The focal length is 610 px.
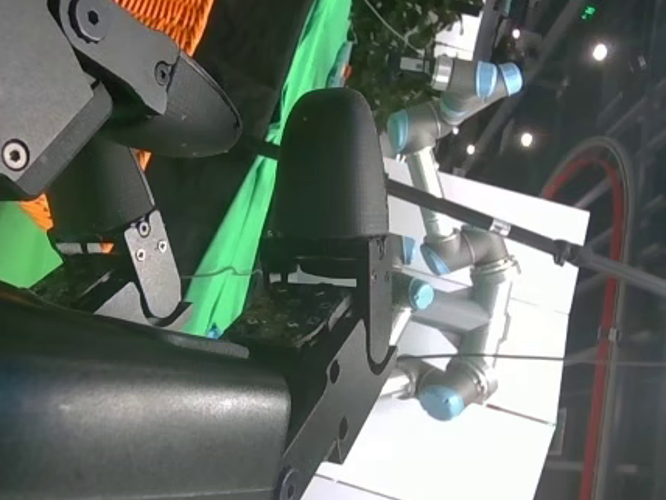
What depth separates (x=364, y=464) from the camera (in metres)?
2.066

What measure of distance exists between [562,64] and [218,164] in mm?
5523

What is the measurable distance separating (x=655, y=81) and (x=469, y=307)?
3.452m

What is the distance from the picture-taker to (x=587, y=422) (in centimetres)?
445.3

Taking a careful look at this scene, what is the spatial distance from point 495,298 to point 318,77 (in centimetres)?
88.5

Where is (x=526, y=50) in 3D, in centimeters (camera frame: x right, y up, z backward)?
(179.8, 185.8, -566.1)

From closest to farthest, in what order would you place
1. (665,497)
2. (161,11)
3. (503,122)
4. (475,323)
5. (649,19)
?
(161,11) < (475,323) < (665,497) < (649,19) < (503,122)

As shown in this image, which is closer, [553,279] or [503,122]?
[553,279]

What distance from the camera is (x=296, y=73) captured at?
111.1 cm

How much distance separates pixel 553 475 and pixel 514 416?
290.6 centimetres

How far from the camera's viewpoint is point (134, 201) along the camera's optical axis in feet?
0.570

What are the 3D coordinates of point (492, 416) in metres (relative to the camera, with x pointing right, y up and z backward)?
(0.536, -0.562, -2.083)

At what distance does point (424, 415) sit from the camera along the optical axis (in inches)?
82.53

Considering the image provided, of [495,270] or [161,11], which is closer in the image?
[161,11]

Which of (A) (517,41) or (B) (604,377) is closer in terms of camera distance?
(B) (604,377)

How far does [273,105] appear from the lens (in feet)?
3.304

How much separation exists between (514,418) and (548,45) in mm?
4589

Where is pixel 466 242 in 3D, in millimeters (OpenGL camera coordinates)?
(408, 25, -1894)

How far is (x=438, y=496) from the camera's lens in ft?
6.734

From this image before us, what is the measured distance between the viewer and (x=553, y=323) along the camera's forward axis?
85.89 inches

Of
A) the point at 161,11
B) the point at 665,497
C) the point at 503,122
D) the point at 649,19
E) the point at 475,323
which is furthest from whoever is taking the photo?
the point at 503,122

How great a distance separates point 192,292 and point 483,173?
201.95 inches

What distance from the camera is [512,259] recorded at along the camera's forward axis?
191.7 cm
